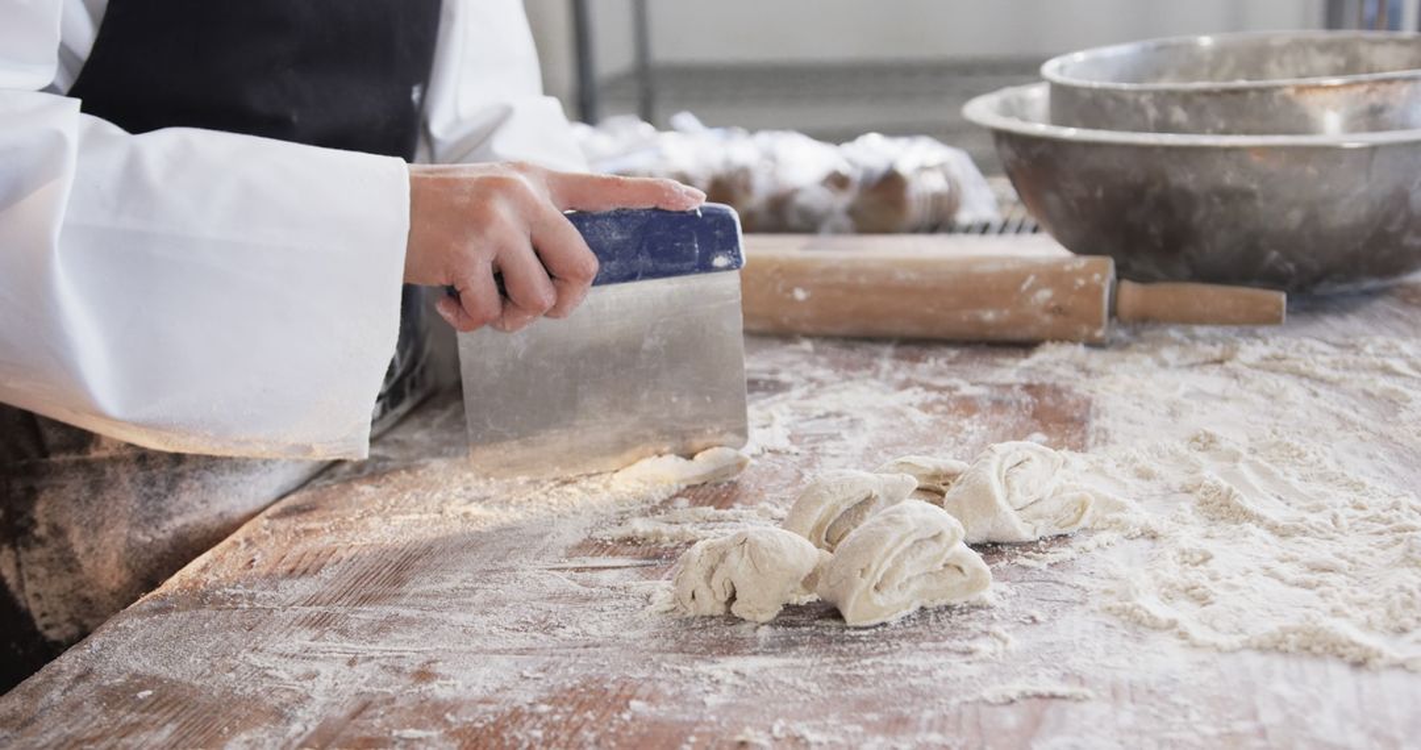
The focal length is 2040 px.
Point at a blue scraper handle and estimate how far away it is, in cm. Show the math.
Location: (655, 244)
Edge pixels: (445, 288), (738, 234)
Size in pixels = sqrt((738 - 445)^2 + (288 - 234)^2) = 298 px
True size ≈ 14.1 cm
Distance from the camera = focal length * true size / size in pixels = 2040 * 14.1 / 298 = 96.5 cm
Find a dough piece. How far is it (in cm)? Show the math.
Location: (901, 566)
Edge pixels: (817, 588), (970, 549)
Size in pixels = sqrt((970 - 817)^2 + (588 - 549)^2) = 158 px
True size ≈ 6.5 cm
Distance from the camera = focal length * true size / size in pixels = 2040 * 6.5 / 158 = 83.9 cm
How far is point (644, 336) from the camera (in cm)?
99.7
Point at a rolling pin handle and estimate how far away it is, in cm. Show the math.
Location: (1197, 304)
Edge pixels: (1116, 301), (1286, 307)
Size in pixels = sqrt((1286 - 1116)^2 + (307 - 301)^2) = 170 px
True size ≈ 9.9 cm
Distance from the camera = focal length * true size / size in pixels = 2040 * 9.9 / 170 = 118.8 cm
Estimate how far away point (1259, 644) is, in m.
0.809
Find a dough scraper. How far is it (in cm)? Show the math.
Location: (619, 355)
Edge pixels: (479, 469), (744, 255)
Size in pixels = sqrt((744 - 479)^2 + (469 - 255)^2) = 341 px
True size ≈ 16.6 cm
Distance from the camera = focal length * true size / size in pixels = 2040 * 16.6 / 341 = 99.3 cm
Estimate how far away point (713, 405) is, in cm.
100.7
